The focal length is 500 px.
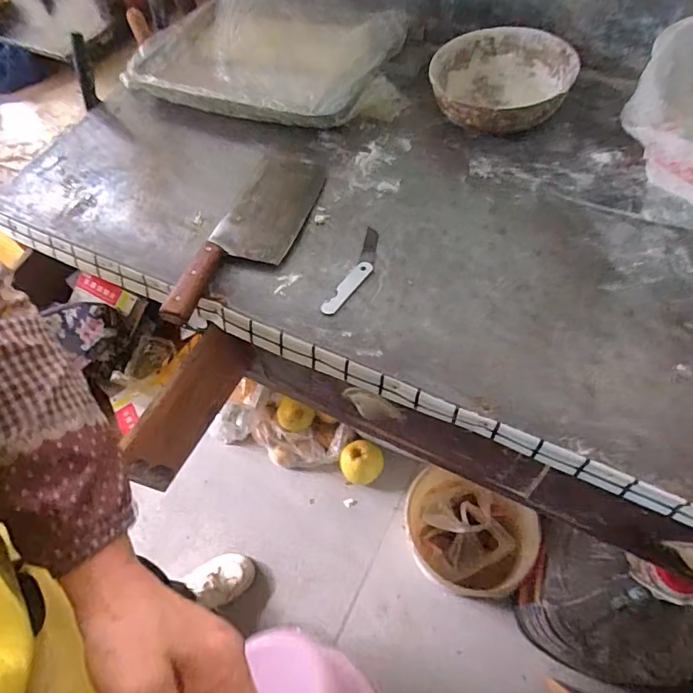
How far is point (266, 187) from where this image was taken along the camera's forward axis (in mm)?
678

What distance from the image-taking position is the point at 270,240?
610 millimetres

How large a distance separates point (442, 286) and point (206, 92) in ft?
1.56

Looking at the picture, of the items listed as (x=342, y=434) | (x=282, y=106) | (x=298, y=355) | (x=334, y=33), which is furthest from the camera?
(x=342, y=434)

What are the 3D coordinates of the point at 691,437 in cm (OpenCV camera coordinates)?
(31.7, 8.3, 45.7)

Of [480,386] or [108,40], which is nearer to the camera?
[480,386]

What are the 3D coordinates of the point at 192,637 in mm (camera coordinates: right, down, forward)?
(-82, 156, 266)

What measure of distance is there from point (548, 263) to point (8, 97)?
3.157 ft

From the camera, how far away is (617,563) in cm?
77.3

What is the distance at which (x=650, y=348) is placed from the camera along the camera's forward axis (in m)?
0.51

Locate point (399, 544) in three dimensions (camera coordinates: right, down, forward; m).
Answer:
(0.126, 0.470, 1.180)

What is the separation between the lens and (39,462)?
28.9 cm

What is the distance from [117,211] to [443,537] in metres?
0.90

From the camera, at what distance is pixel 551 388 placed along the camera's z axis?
0.49 meters

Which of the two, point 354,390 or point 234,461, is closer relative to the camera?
point 354,390

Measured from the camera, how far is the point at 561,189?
639 mm

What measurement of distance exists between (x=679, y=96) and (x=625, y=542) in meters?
0.56

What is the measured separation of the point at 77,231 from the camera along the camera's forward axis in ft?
2.20

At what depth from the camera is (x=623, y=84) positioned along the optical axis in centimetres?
73.6

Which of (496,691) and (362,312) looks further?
(496,691)

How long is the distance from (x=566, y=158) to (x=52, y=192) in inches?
28.82

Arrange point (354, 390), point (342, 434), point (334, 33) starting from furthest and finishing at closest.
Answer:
point (342, 434)
point (334, 33)
point (354, 390)

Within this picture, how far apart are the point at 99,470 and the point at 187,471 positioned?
1.12 m
